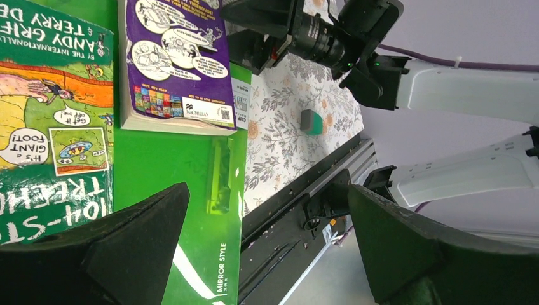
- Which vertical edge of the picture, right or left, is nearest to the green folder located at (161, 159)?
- left
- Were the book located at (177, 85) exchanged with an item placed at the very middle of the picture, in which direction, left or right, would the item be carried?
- left
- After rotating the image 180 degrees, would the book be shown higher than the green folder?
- no
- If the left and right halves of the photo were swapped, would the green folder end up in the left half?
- no
